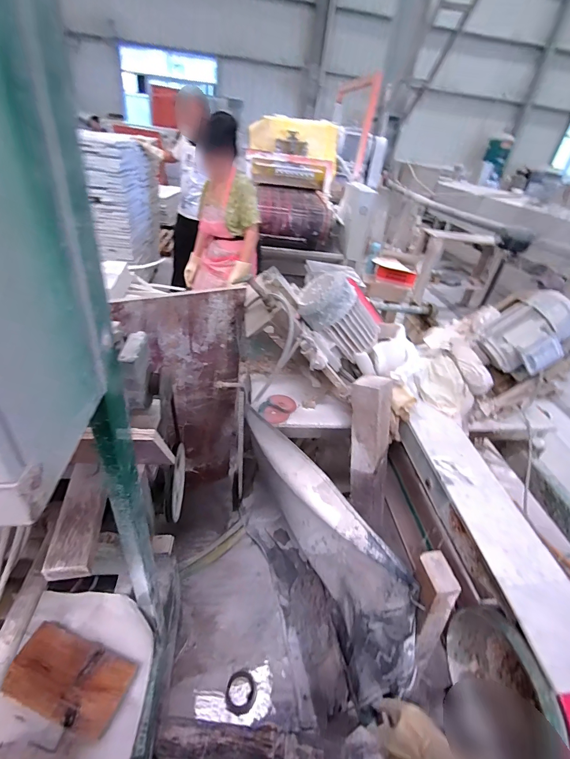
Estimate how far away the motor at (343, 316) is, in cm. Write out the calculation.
Edge pixels: (311, 278), (369, 352)
Physical size ≈ 26.0 cm
Apparent size = sqrt((369 - 311)^2 + (352 - 278)^2) = 94 px
Focal length ≈ 350 px
Distance from the camera = focal length * physical size / apparent size = 350 * 26.0 / 94 = 96.8 cm
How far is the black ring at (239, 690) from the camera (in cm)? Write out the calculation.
Edge pixels: (245, 670), (236, 715)
Physical size ≈ 14.1 cm
Apparent size = sqrt((245 - 236)^2 + (715 - 670)^2) = 46 px
Distance from the camera = focal length * physical size / apparent size = 350 * 14.1 / 46 = 107.3 cm
